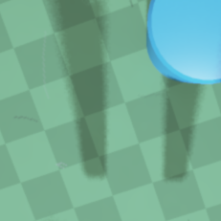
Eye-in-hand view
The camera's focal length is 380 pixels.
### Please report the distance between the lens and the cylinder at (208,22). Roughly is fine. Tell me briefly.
Somewhere near 91 mm.

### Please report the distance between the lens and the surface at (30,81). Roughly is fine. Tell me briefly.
Somewhere near 145 mm.

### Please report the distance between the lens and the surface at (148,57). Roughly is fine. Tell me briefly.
Somewhere near 140 mm.

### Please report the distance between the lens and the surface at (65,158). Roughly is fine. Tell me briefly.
Somewhere near 146 mm.

